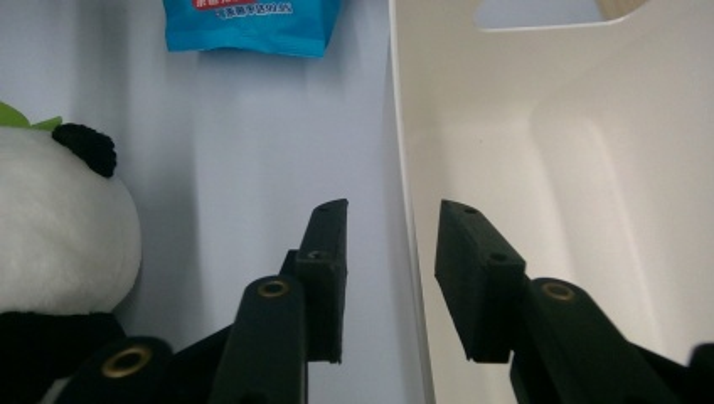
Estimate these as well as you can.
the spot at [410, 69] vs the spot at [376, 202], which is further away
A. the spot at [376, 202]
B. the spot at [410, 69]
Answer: A
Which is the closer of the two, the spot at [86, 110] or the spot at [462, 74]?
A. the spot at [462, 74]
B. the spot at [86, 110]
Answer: A
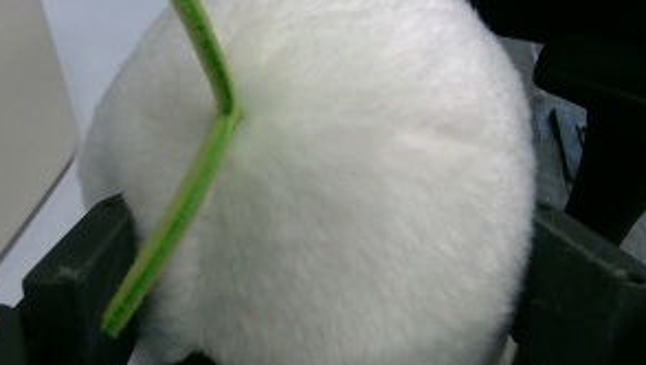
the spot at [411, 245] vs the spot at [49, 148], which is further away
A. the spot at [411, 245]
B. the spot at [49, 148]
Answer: B
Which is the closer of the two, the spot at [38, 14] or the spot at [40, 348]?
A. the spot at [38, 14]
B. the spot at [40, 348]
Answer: B
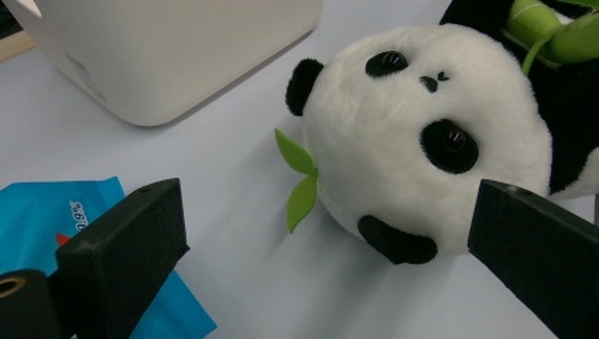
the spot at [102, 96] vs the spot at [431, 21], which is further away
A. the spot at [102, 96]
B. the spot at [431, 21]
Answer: B
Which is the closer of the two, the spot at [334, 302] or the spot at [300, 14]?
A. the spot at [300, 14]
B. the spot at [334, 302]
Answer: B
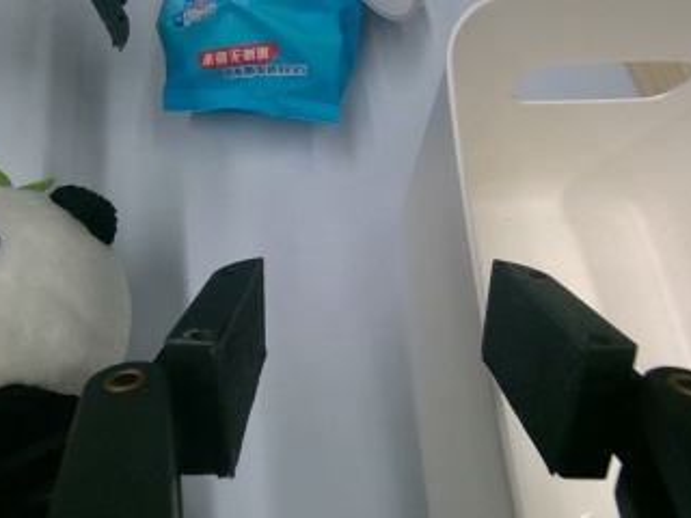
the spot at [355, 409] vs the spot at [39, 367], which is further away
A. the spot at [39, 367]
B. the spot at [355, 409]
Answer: B
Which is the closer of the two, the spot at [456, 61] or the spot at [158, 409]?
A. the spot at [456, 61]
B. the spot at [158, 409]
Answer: B
